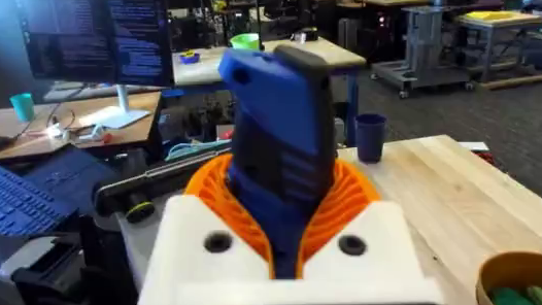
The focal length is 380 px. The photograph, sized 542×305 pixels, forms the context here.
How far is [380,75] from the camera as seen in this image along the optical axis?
4.531 meters

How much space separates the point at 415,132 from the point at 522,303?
9.653 feet

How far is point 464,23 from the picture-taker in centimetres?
417.9

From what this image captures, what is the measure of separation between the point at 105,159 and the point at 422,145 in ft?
3.658

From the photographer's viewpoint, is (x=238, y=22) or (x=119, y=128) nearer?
(x=119, y=128)

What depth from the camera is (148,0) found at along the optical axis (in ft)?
4.584

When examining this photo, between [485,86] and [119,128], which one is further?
[485,86]

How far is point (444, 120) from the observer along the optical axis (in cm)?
338.8

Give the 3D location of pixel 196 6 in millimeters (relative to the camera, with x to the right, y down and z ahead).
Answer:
(-911, -1785, 4545)

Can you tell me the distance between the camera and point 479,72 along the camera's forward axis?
423.6cm

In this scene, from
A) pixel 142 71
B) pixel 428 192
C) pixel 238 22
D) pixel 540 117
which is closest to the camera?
pixel 428 192

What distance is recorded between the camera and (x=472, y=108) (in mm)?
3570

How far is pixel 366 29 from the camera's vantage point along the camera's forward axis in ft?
16.262

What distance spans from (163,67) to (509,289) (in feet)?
4.429

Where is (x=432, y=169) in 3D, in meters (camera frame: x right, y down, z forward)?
(0.368, 0.038, 0.860)

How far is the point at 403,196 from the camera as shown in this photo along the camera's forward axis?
30.73 inches

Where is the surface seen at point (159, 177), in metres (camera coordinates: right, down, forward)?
(-0.083, 0.019, 0.282)

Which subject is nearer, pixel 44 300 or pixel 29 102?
pixel 44 300

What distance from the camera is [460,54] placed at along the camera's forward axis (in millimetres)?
4519

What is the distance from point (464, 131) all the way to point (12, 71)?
3654 millimetres

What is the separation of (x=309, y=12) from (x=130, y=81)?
4156mm

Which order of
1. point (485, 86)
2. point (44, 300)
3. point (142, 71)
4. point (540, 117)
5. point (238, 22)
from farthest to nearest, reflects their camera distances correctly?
point (238, 22) > point (485, 86) > point (540, 117) > point (142, 71) > point (44, 300)

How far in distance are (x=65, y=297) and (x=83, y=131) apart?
1.316 meters
